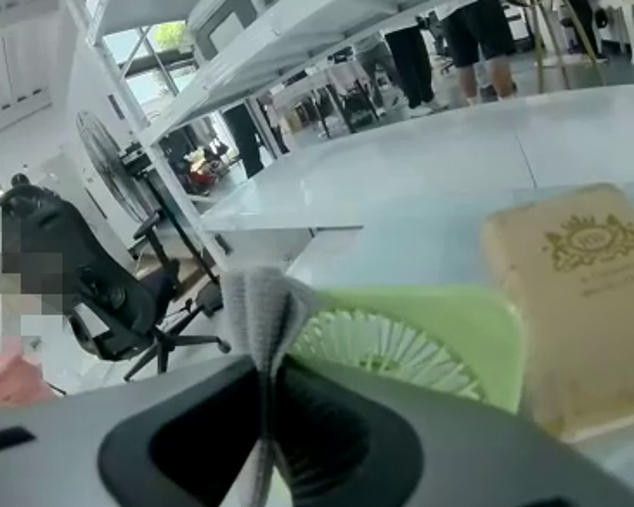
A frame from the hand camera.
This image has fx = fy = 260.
pixel (42, 244) depth (from camera) = 62.1cm
line length pixel (310, 258) to the cloth near (262, 303) = 122.0cm
the cloth near (262, 303) z-depth = 10.0cm
camera-to-pixel (458, 165) distance = 48.8cm
camera distance pixel (310, 258) minus pixel (229, 4) = 86.1cm
